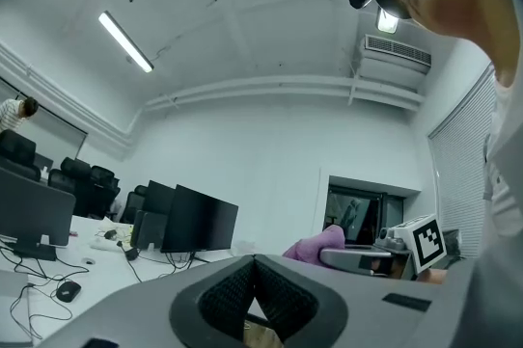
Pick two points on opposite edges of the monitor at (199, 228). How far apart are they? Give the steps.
Physical size ≈ 36.1 cm
Endpoints: (194, 251), (207, 195)
Apparent size = √((207 − 194)² + (251 − 195)²) = 57 px
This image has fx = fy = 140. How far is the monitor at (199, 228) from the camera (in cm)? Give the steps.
Distance = focal length × physical size ÷ apparent size = 140 × 36.1 ÷ 57 = 88.7 cm
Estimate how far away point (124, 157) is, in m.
2.905
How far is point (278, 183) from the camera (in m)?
1.701
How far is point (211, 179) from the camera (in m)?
2.005
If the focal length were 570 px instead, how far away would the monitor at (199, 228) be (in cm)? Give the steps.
Distance = focal length × physical size ÷ apparent size = 570 × 36.1 ÷ 57 = 361.0 cm
